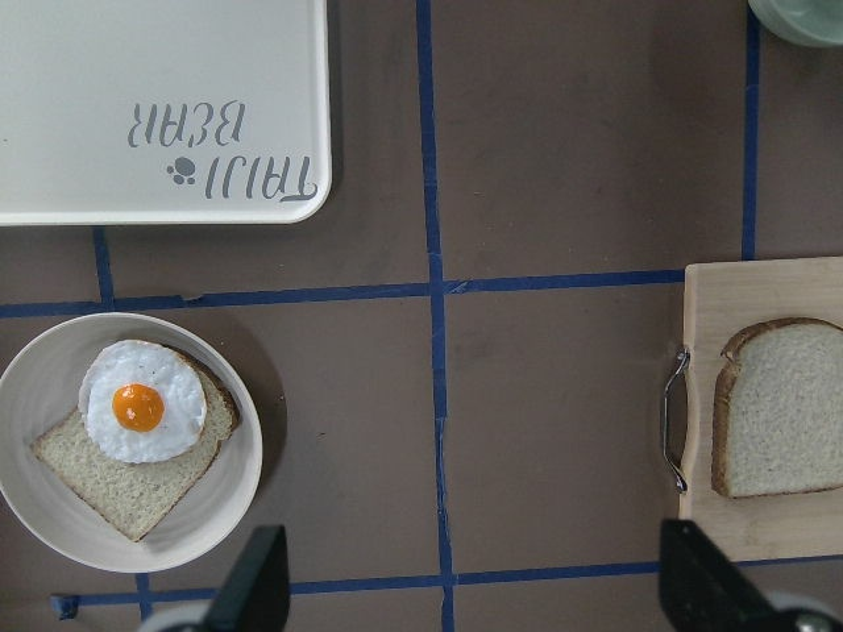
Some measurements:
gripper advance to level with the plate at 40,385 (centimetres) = 29.1
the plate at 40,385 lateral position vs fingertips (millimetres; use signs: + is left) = 298
